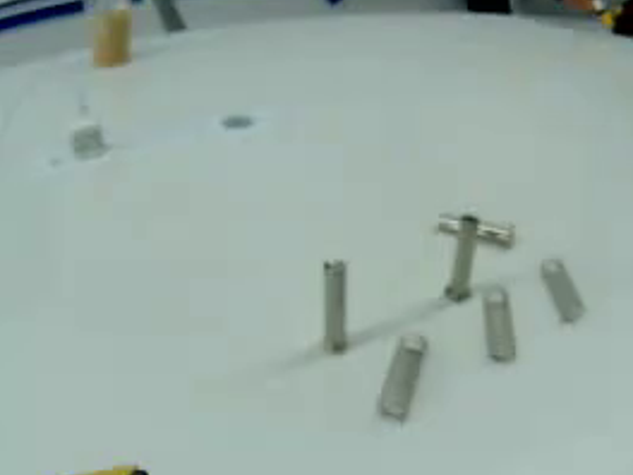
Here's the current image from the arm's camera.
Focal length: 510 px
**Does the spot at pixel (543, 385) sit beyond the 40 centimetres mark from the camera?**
No.

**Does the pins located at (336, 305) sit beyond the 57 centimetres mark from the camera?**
No.

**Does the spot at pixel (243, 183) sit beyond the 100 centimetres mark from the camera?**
No.

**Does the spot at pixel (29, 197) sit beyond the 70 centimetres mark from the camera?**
No.

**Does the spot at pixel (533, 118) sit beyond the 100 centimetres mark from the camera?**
No.

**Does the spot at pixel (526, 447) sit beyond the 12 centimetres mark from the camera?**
Yes.

